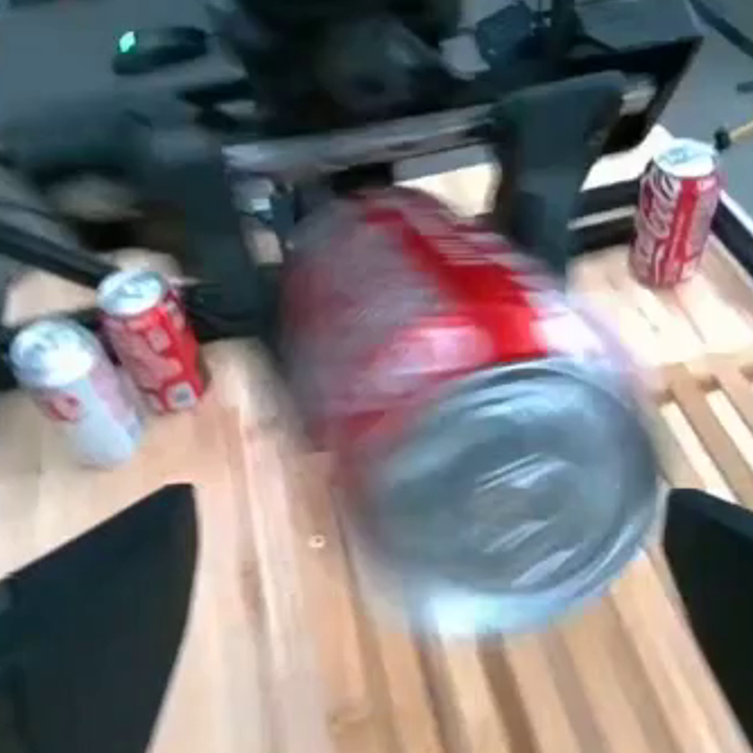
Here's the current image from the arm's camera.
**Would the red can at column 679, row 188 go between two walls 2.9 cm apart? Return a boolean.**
false

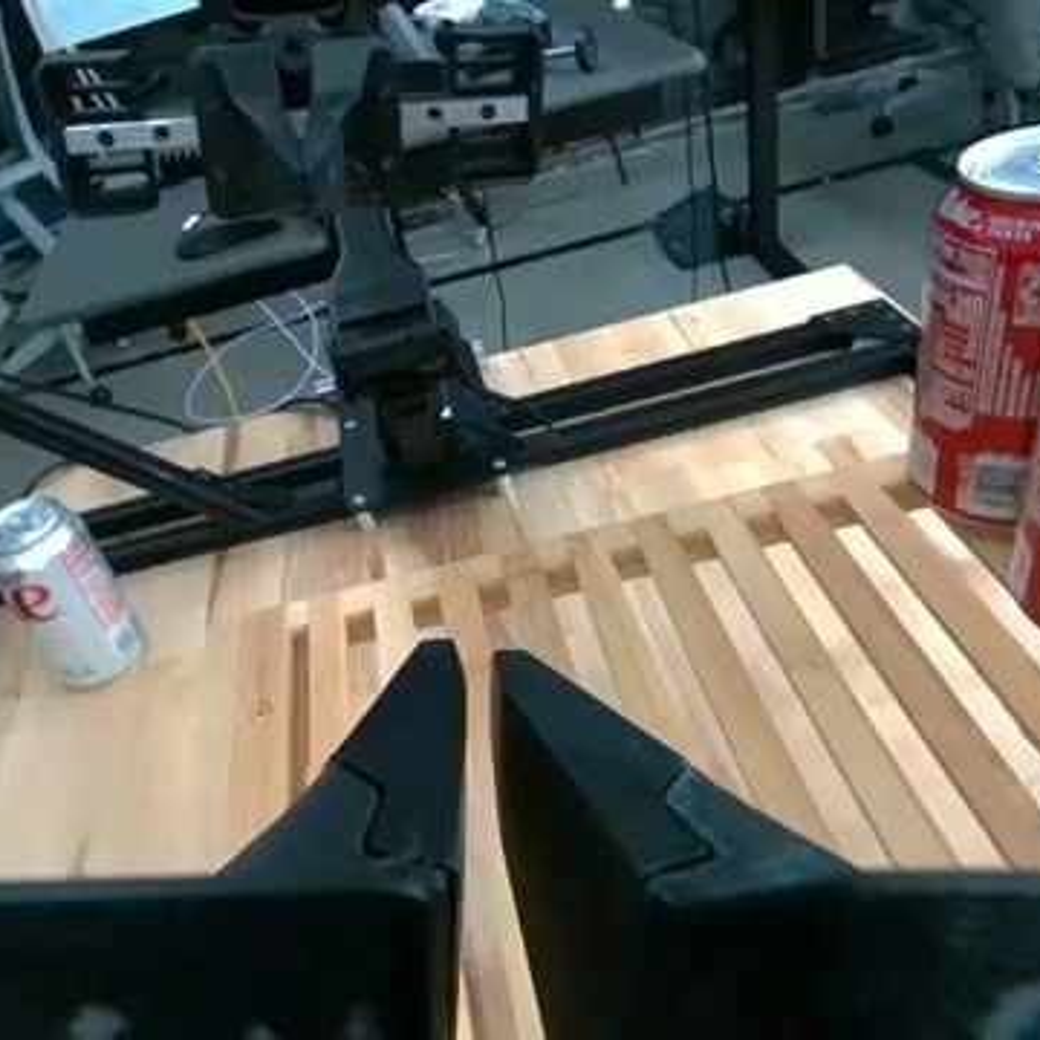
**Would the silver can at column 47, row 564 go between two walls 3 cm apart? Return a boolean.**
false

